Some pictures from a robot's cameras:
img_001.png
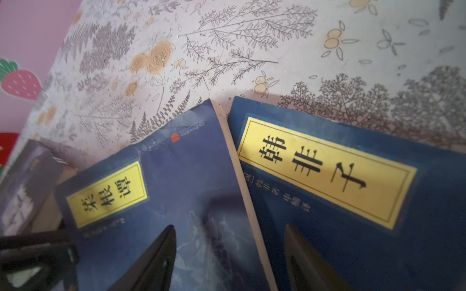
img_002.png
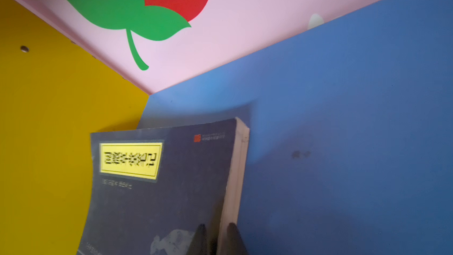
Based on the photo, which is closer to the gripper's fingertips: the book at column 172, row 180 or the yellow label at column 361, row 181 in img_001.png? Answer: the book
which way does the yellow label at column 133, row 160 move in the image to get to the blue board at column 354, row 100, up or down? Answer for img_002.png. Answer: up
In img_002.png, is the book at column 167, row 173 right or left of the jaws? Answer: left
